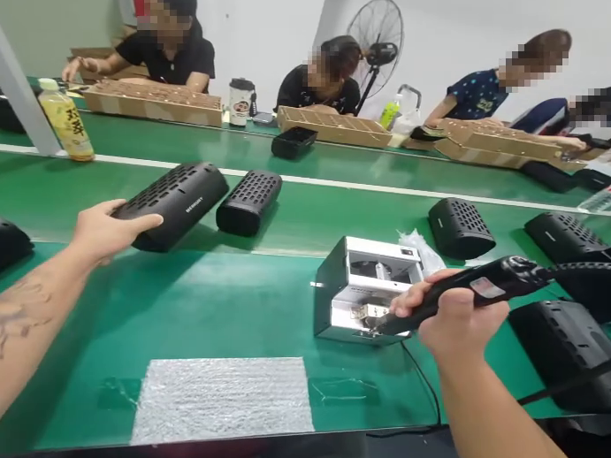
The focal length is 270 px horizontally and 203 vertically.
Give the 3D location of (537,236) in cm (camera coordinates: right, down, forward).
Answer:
(69.5, 4.2, 93.3)

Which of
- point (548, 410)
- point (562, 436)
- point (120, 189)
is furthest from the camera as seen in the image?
point (562, 436)

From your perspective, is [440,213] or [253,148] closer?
[440,213]

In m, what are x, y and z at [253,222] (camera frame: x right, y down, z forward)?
(-0.109, -0.015, 0.570)

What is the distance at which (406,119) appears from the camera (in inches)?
52.54

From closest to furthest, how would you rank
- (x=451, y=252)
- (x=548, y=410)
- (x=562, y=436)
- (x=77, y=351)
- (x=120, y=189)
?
1. (x=77, y=351)
2. (x=548, y=410)
3. (x=120, y=189)
4. (x=451, y=252)
5. (x=562, y=436)

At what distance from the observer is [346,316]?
15.95 inches

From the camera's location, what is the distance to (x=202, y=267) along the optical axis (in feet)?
1.66

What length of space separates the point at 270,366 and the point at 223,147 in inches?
45.75

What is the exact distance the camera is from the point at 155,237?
438 mm

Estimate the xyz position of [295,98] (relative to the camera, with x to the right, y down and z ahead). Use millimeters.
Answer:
(-64, -809, 1497)

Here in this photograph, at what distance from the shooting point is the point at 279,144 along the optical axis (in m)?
1.03

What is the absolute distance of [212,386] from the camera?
321 mm

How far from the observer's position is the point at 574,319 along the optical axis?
51.5 cm

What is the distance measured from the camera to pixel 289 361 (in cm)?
38.3

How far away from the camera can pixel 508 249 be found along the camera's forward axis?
912 millimetres

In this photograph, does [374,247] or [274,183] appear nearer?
[374,247]

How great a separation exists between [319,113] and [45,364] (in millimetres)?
1479

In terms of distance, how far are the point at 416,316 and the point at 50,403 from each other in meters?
0.47

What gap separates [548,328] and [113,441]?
0.73 meters

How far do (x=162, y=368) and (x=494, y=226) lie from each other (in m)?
1.14

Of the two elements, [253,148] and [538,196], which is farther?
[538,196]

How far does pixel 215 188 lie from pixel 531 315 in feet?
2.23
